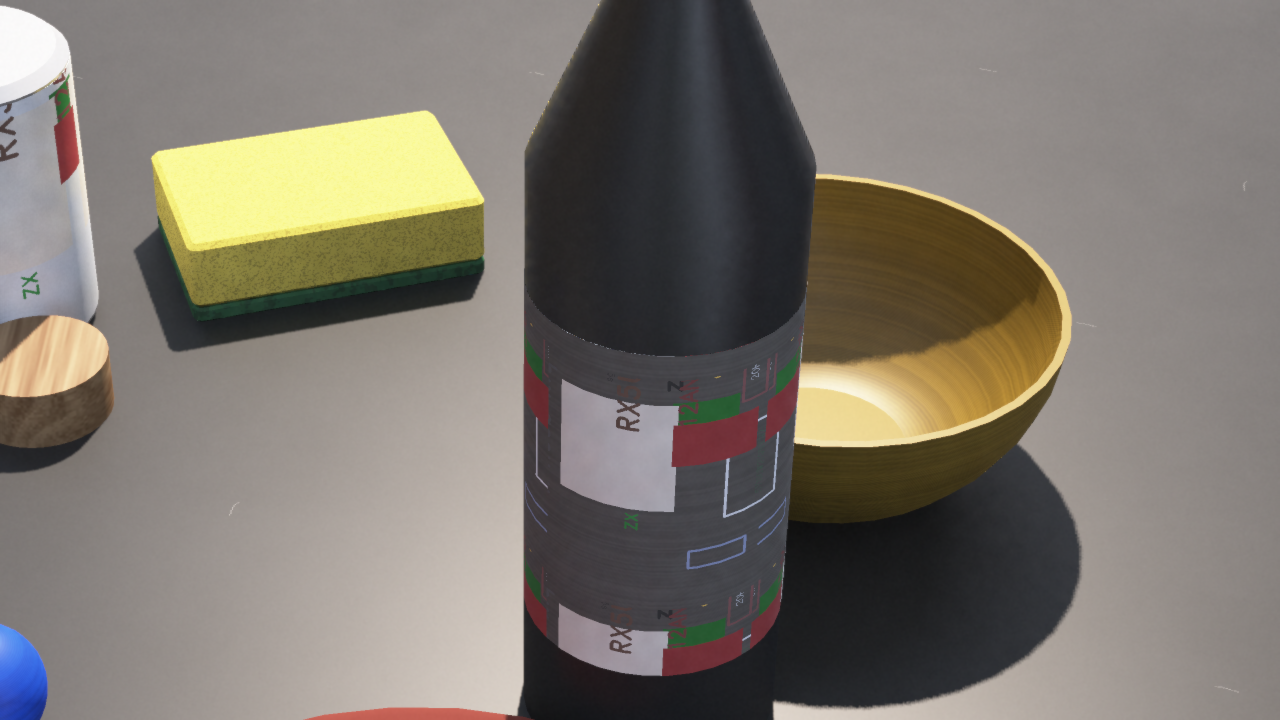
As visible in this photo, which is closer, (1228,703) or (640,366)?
(640,366)

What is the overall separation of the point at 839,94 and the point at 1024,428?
307mm

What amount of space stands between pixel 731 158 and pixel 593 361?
67mm

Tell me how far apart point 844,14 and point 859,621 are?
41.9cm

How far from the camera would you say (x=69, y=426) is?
2.711 ft

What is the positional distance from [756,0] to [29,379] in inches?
16.90

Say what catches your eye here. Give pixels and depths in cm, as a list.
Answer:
- sponge [317,214]: 89.1 cm

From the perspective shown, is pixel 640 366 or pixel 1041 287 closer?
pixel 640 366

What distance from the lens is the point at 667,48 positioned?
1.937 ft

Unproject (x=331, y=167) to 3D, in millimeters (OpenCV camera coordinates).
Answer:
(-117, -73, 919)

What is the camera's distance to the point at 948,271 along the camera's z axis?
0.859m

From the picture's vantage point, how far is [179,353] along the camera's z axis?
2.869ft

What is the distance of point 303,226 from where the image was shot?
885 millimetres

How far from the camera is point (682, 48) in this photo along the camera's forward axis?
0.590 meters

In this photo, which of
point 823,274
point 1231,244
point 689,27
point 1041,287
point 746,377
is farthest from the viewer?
point 1231,244

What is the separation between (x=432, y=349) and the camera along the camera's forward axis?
88.1 cm

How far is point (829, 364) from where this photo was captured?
2.851ft

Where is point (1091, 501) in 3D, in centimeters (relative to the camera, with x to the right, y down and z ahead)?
(15.2, 4.8, 81.9)
